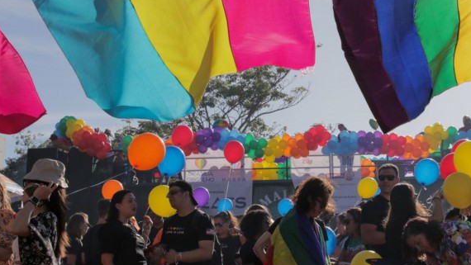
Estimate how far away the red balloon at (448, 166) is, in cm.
883.2
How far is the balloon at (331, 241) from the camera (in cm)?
728.1
